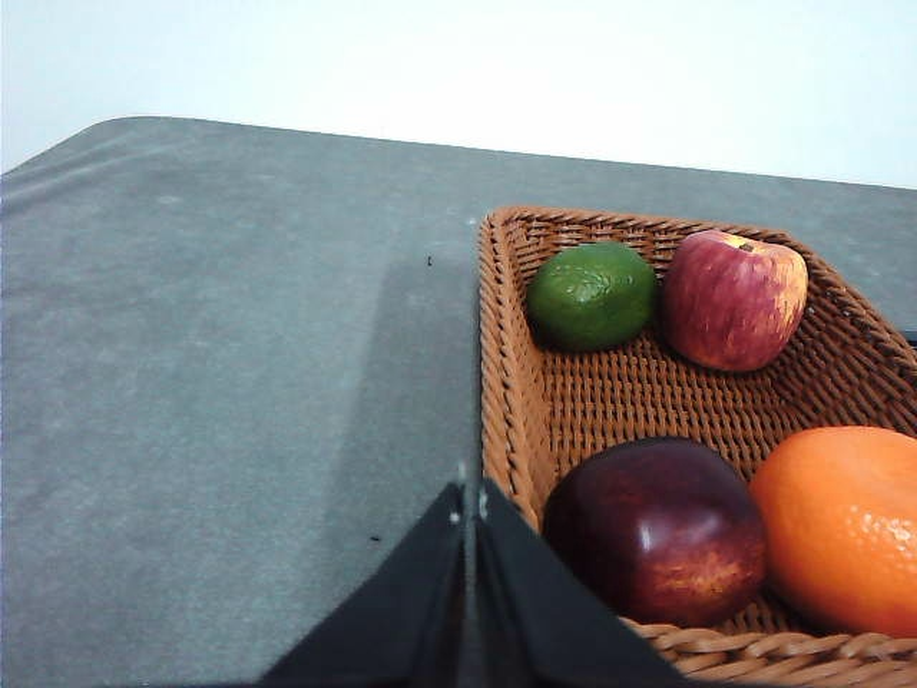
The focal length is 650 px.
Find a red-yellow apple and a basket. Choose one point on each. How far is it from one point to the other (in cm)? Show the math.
Red-yellow apple: at (734, 290), depth ≈ 32.4 cm
Basket: at (555, 407), depth ≈ 32.2 cm
Difference across the image ≈ 10.6 cm
Depth difference = 32.4 − 32.2 = 0.2 cm
Straight-line distance = √(difference across the image² + depth difference²) = √(10.6² + 0.2²) = 10.6 cm
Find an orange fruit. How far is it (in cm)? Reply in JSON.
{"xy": [836, 488], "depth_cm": 21.1}
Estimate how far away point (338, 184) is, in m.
0.59
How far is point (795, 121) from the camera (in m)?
0.70
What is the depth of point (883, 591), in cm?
19.4
